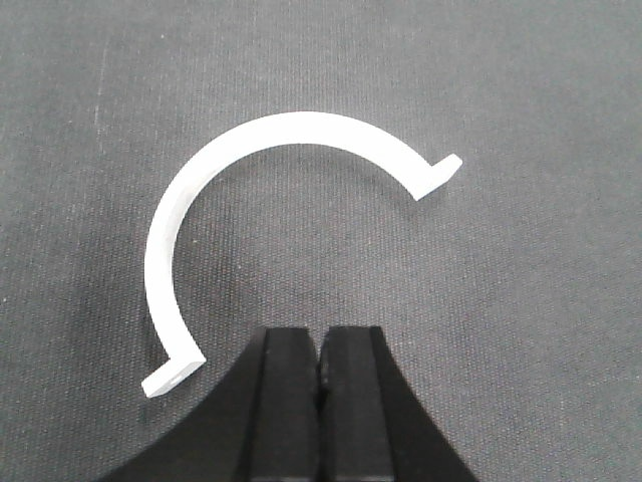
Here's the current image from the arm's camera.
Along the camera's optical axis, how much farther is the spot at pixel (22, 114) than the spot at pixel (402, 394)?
19.9 centimetres
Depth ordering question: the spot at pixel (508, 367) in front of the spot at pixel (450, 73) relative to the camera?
yes
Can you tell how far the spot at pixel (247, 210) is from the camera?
28.1 centimetres
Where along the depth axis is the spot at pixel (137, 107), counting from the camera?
29.2 centimetres
